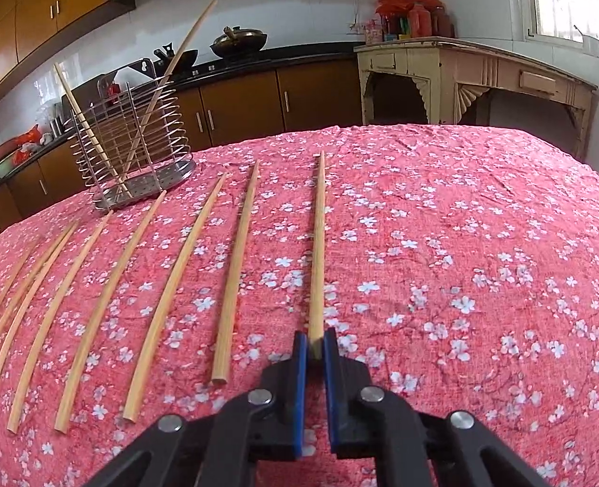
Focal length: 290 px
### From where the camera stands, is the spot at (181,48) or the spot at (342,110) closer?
the spot at (181,48)

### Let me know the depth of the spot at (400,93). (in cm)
127.5 cm

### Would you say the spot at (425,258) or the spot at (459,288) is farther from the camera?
the spot at (425,258)

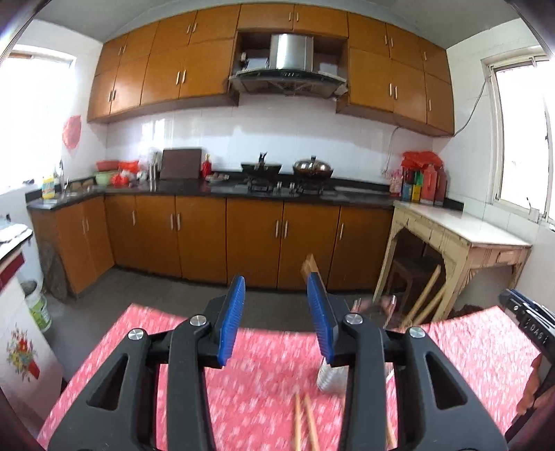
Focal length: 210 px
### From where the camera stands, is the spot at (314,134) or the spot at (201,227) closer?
the spot at (201,227)

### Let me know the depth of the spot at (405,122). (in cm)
147.3 cm

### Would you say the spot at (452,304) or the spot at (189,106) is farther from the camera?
the spot at (189,106)

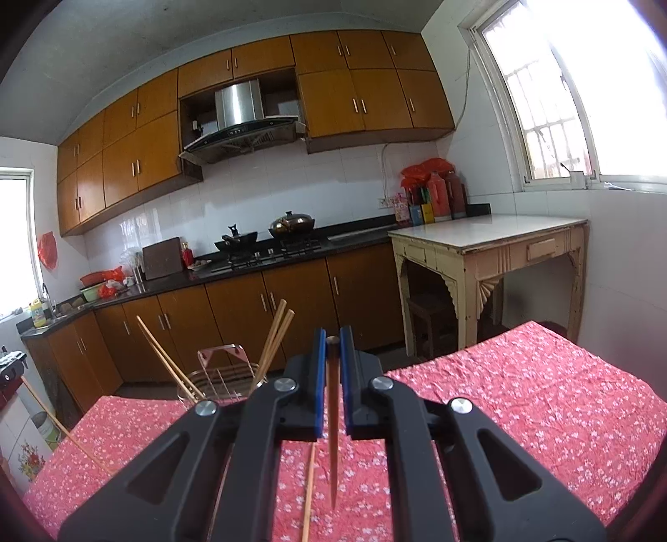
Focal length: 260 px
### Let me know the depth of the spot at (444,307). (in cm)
110.8 cm

